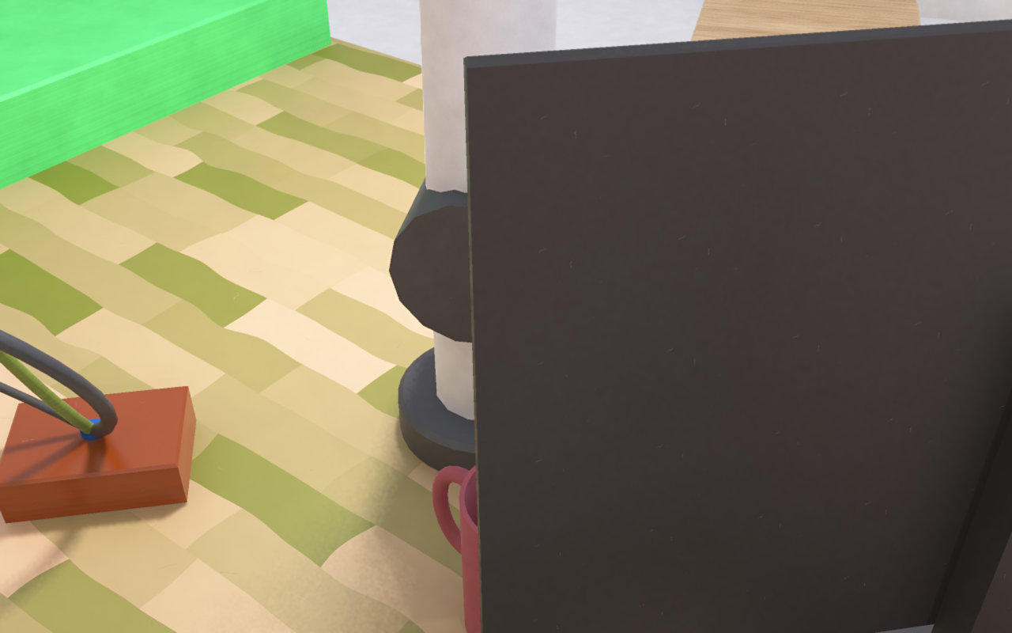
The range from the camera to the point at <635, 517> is 46.9 cm.
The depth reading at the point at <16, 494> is 70.6 cm.
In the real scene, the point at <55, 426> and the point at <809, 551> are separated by 52.2 cm, point to point.
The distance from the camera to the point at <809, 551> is 50.3 cm.
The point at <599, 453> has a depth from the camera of 44.2 cm.
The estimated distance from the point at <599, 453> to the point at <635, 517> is 4.5 cm.
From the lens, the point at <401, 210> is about 105.6 cm away.
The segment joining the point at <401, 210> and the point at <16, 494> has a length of 47.1 cm.
